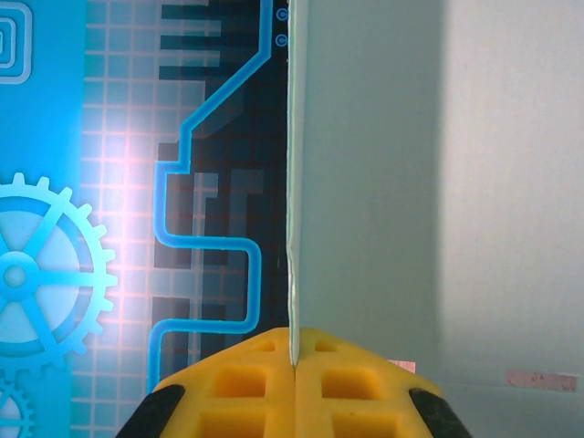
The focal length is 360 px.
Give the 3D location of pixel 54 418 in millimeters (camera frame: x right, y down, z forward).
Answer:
(-335, 282, 495)

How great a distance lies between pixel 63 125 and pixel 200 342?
14.26 inches

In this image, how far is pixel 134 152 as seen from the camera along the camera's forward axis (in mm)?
497

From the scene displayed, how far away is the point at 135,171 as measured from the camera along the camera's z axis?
49.7 centimetres

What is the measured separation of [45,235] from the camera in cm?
49.8

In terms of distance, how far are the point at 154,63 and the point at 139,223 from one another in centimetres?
22.6

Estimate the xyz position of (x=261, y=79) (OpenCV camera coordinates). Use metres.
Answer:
(-0.043, -0.193, 0.495)

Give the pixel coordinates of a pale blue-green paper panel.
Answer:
(383,183)

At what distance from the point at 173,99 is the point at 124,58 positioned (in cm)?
9.2

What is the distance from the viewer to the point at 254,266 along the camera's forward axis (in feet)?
1.614

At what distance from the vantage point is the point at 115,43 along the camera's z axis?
49.8 cm

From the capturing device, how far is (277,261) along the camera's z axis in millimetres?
491

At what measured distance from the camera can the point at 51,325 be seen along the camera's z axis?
49.7cm

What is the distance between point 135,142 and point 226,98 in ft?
0.469

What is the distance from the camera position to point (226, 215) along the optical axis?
19.44 inches
